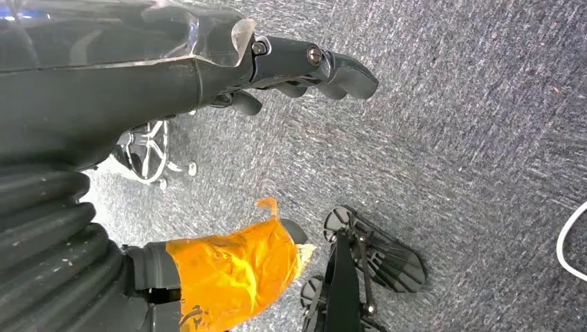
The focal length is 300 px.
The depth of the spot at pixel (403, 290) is 20.0 in.
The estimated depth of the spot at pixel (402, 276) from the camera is 19.9 in.
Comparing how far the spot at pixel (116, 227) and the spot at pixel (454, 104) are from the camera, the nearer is the spot at pixel (454, 104).
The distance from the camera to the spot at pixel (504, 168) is 16.7 in.
